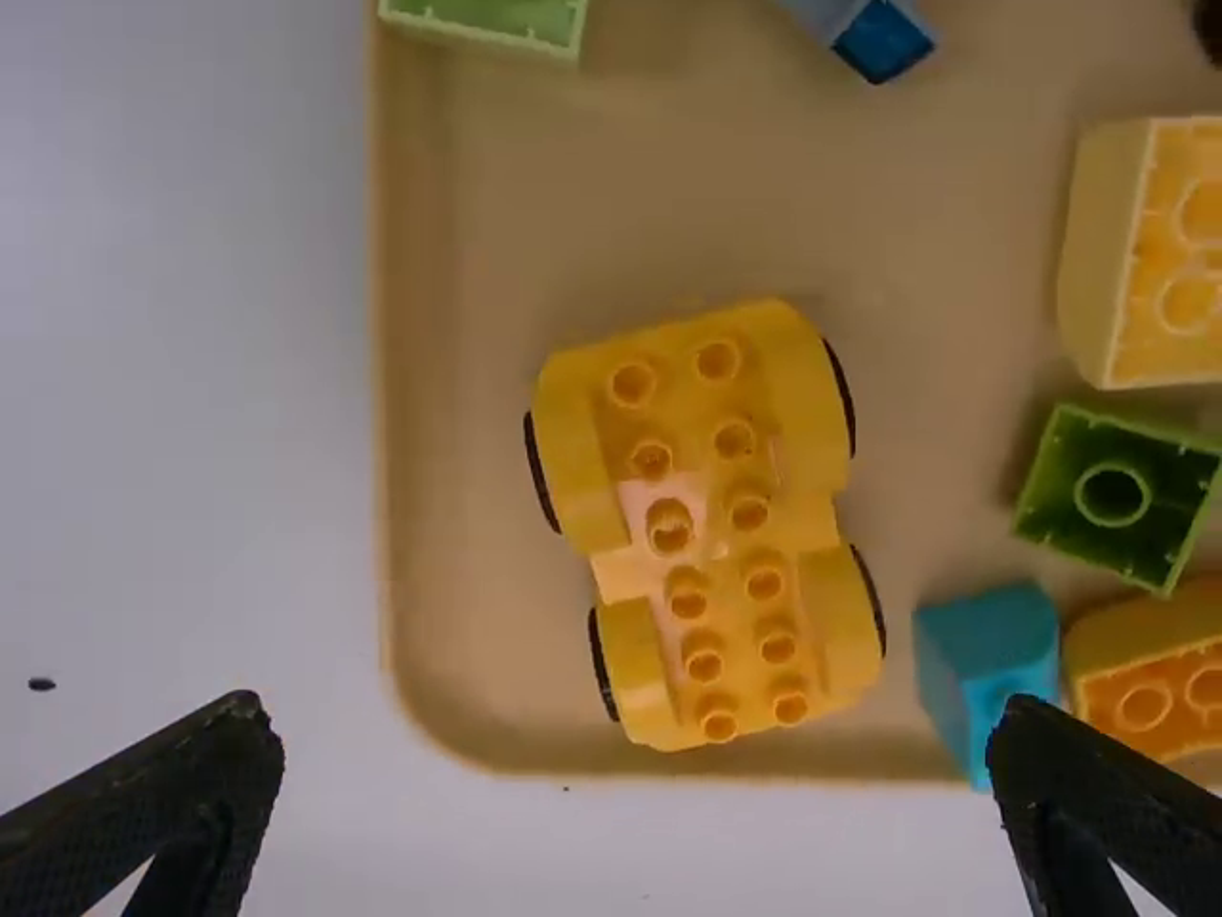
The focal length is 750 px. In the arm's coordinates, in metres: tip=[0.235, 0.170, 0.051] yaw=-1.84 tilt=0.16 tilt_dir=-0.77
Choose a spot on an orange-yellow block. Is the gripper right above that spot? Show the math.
Orange-yellow block: at (1152, 669)
Spot straight below the gripper: (607, 549)
Error right in the picture ≈ 0.125 m
Error up in the picture ≈ -0.037 m
Picture right, in the arm's axes = (cos(yaw), sin(yaw)) = (cos(-1.84), sin(-1.84)) = (-0.266, -0.964)
Picture up, in the arm's axes = (-sin(yaw), cos(yaw)) = (0.964, -0.266)
Move = error right × picture right + error up × picture up = 0.125 × (-0.266, -0.964) + (-0.037) × (0.964, -0.266) = (-0.069, -0.111) m
Goal = tip + move = (0.235, 0.170) + (-0.069, -0.111) = (0.166, 0.059) m
Length of the move = √((-0.069)² + (-0.111)²) = 0.131 m
Lined up (within 0.02 m)? 0.131 ≥ 0.02, so no
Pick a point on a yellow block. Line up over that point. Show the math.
Yellow block: at (1156, 258)
Spot straight below the gripper: (607, 549)
Error right in the picture ≈ 0.105 m
Error up in the picture ≈ 0.056 m
Picture right, in the arm's axes = (cos(yaw), sin(yaw)) = (cos(-1.84), sin(-1.84)) = (-0.266, -0.964)
Picture up, in the arm's axes = (-sin(yaw), cos(yaw)) = (0.964, -0.266)
Move = error right × picture right + error up × picture up = 0.105 × (-0.266, -0.964) + 0.056 × (0.964, -0.266) = (0.026, -0.116) m
Goal = tip + move = (0.235, 0.170) + (0.026, -0.116) = (0.261, 0.054) m
Length of the move = √(0.026² + (-0.116)²) = 0.119 m
Lined up before moving (within 0.02 m)? 0.119 ≥ 0.02, so no
